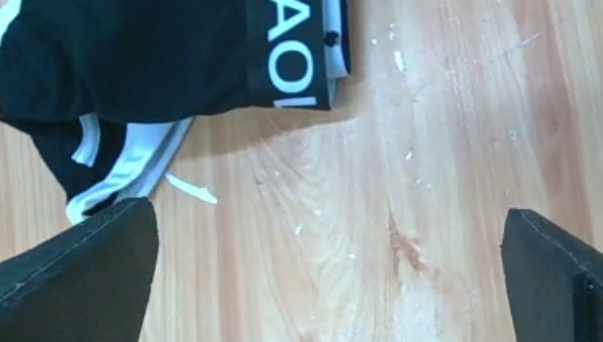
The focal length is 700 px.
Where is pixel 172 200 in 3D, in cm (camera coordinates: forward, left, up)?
(30.9, 5.5, -1.2)

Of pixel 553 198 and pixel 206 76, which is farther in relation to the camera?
pixel 206 76

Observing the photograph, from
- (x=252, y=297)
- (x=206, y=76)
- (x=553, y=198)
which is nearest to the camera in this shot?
(x=553, y=198)

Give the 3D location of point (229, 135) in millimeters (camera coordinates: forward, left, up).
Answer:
(301, 30, 16)

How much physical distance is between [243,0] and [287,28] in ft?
0.066

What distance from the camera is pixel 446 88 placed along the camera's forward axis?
267 millimetres

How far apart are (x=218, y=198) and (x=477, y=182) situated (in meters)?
0.110

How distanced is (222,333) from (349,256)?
6.4 centimetres

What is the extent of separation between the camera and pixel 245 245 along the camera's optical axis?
29.4cm

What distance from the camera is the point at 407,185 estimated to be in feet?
0.884

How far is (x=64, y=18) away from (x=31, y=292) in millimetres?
199

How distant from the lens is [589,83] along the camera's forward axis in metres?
0.246

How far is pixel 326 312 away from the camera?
0.278m

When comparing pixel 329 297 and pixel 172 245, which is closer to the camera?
pixel 329 297

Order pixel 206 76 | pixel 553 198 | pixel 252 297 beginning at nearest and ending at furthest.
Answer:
1. pixel 553 198
2. pixel 206 76
3. pixel 252 297

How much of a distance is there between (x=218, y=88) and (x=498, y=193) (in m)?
0.113

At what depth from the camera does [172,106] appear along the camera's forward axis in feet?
0.888

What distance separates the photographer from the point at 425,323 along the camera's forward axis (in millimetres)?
263

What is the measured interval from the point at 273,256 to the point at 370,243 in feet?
0.138

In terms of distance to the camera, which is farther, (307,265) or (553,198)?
(307,265)

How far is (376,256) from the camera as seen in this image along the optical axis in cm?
27.2

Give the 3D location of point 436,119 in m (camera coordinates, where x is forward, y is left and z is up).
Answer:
(0.267, -0.053, 0.020)

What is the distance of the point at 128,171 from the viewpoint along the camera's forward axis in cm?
30.8
